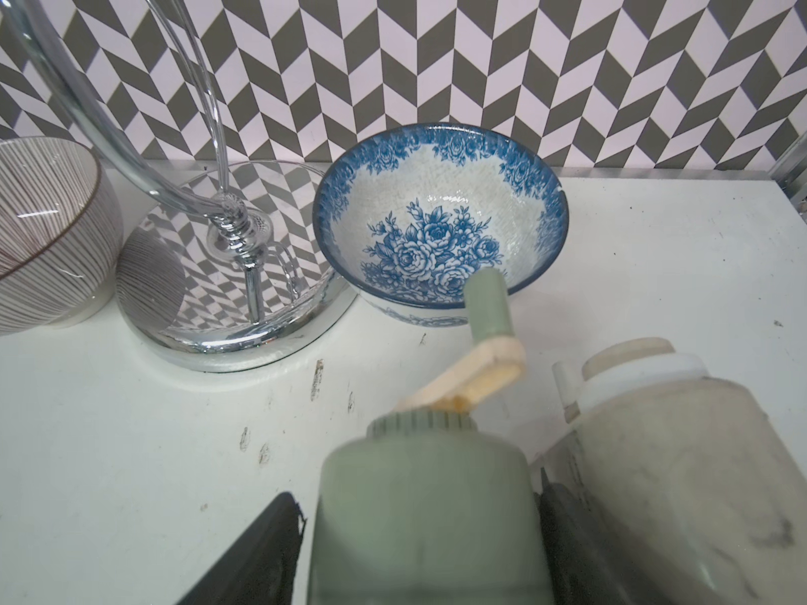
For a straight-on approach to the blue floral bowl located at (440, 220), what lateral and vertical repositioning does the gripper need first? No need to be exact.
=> right by 3 centimeters and up by 4 centimeters
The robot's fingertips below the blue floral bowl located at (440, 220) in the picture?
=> yes
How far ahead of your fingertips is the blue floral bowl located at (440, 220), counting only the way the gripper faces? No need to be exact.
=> approximately 15 centimeters
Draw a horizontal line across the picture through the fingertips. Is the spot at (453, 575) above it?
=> no
